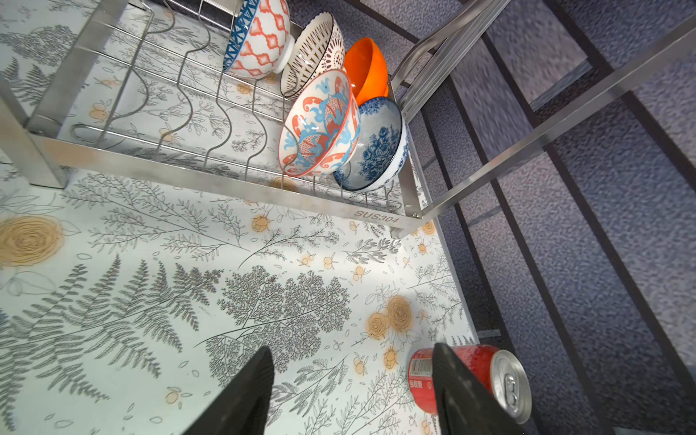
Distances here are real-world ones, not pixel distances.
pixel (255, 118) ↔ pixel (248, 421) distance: 35 cm.
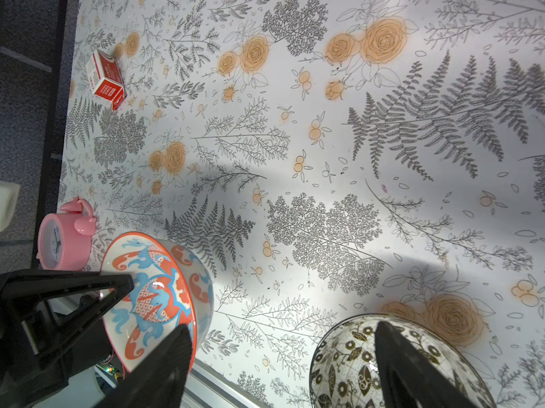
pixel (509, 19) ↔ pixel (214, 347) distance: 42 cm.
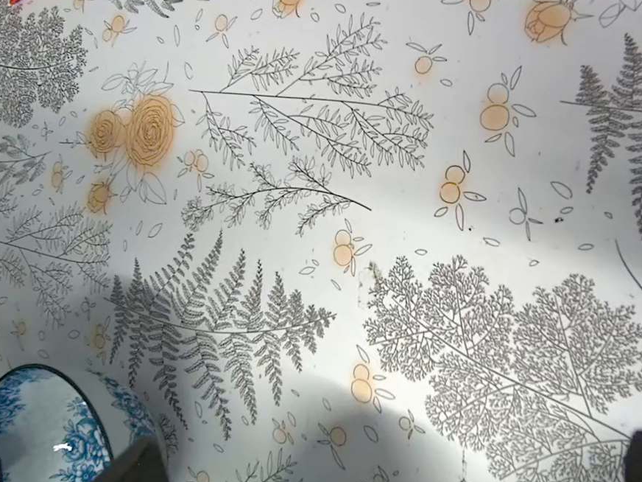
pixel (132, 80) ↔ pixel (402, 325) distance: 23 cm.
